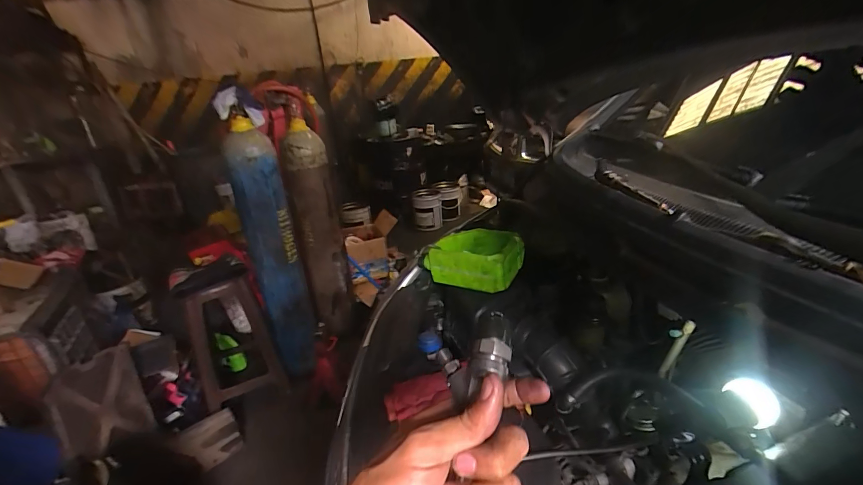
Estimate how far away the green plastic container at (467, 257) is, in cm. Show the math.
Endpoints: (425, 253), (522, 265)
True span ≈ 23.4 cm
Apparent span = sqrt((522 - 425)^2 + (265 - 253)^2) = 98 px
Focal length ≈ 390 px
Depth = focal length * true span / apparent span = 390 * 23.4 / 98 = 93.1 cm
